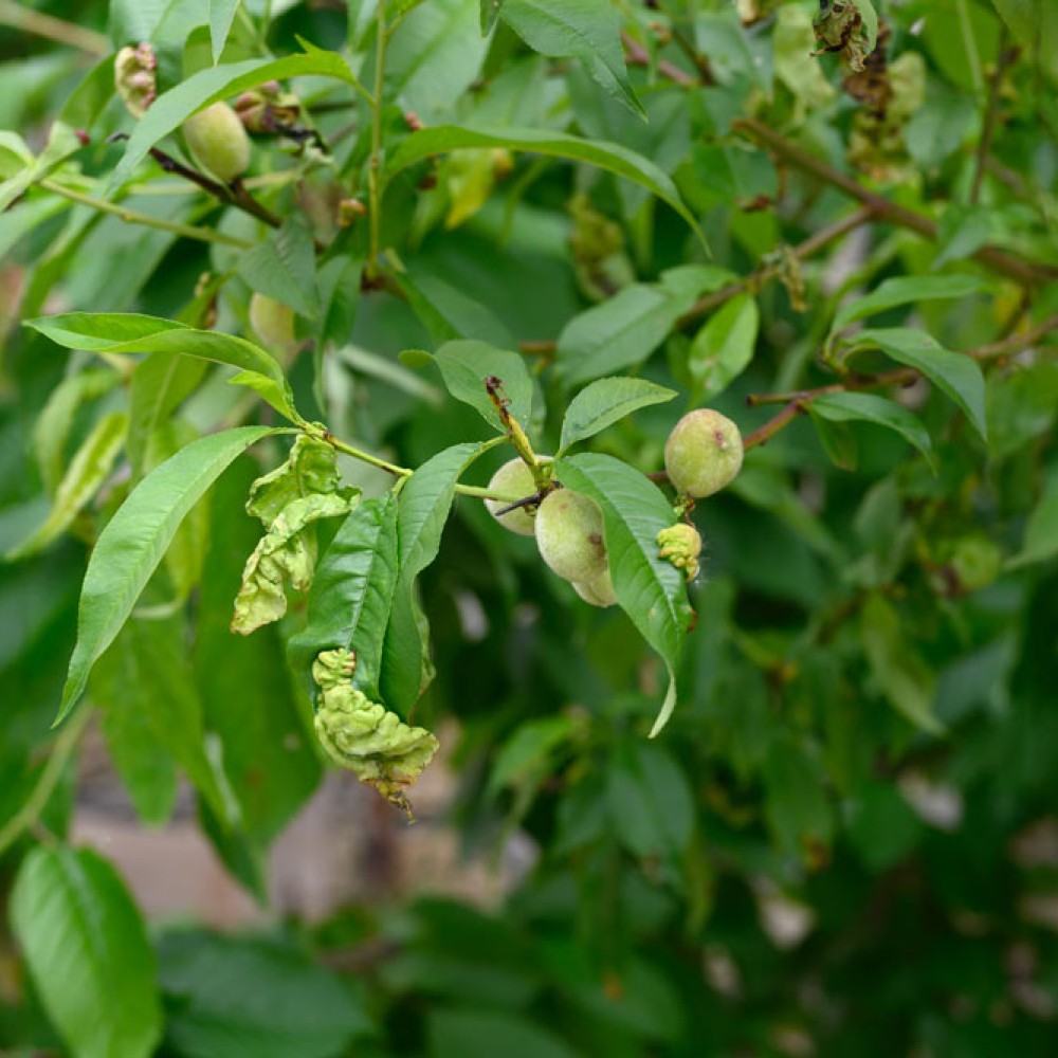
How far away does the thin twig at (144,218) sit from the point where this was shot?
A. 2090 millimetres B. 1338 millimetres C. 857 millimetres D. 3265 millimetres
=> C. 857 millimetres
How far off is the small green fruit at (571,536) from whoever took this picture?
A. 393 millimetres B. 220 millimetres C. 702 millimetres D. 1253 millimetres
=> C. 702 millimetres
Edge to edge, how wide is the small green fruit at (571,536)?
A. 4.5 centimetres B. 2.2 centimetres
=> B. 2.2 centimetres
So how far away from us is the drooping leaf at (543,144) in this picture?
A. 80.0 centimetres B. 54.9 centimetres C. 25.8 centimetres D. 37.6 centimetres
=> A. 80.0 centimetres
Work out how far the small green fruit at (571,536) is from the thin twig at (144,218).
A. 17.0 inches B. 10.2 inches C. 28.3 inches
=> B. 10.2 inches
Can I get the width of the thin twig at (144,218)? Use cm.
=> 0.4 centimetres
